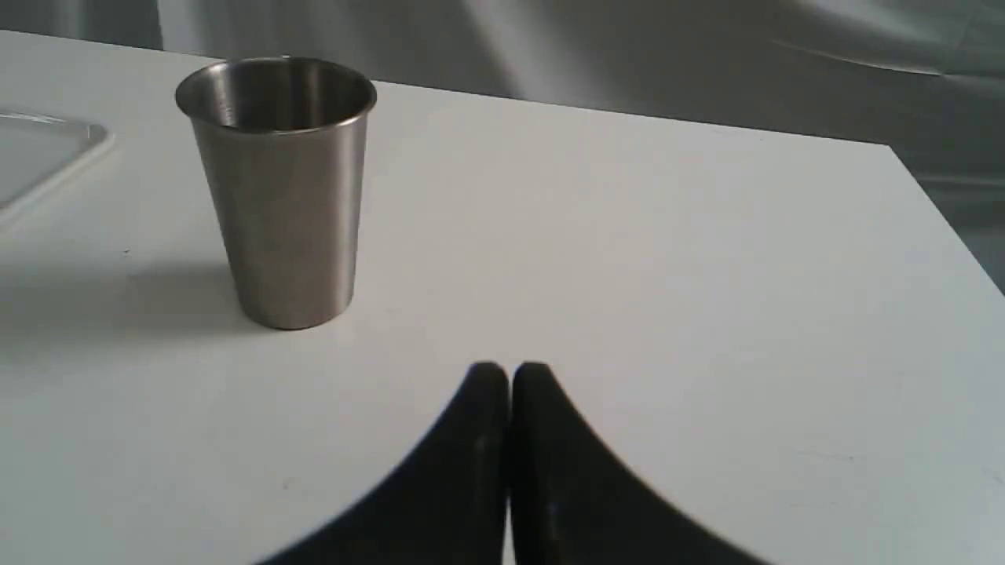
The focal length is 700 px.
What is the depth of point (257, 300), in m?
0.36
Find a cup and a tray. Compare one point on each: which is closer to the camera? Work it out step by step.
Cup: at (283, 195), depth ~ 32.0 cm
Tray: at (48, 148), depth ~ 49.1 cm
Depths: 32.0 < 49.1
Closer to the camera: cup
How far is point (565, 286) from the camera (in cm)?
44.1
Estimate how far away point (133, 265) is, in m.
0.40
